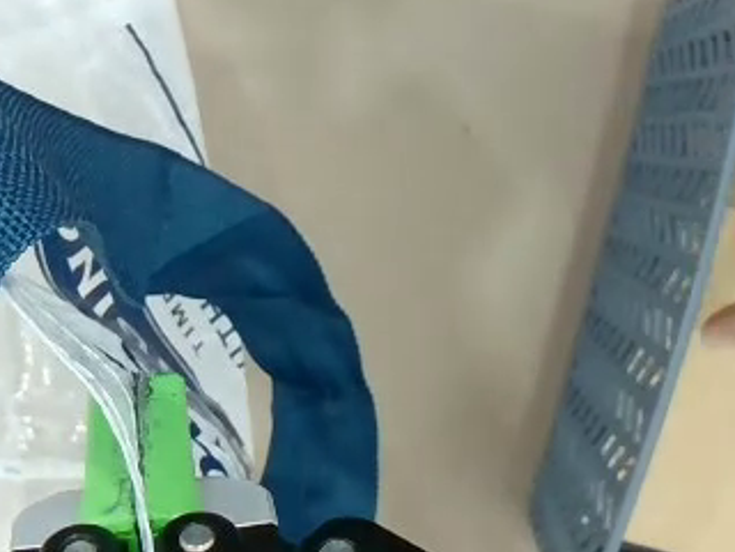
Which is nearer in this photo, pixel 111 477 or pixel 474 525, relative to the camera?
pixel 111 477

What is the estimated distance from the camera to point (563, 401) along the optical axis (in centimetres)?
31.1

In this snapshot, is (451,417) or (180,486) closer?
(180,486)

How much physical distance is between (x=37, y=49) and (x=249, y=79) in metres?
0.074

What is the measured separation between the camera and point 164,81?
0.879 ft

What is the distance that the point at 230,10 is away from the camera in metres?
0.279

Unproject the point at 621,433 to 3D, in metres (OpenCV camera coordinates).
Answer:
(0.077, 0.048, 0.242)

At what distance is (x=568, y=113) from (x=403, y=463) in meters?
0.146

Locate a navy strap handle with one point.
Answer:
[145,217]

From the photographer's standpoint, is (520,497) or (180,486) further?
(520,497)

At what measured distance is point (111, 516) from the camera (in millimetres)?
111

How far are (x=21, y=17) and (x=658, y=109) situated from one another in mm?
222

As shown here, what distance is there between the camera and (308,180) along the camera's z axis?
0.292m

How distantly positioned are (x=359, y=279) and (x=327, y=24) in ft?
0.300

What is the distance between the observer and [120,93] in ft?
0.864

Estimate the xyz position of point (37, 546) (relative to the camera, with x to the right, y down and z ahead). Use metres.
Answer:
(-0.045, 0.037, 0.104)

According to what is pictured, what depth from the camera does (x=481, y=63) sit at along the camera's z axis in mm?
291

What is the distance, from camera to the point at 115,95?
26.3 centimetres
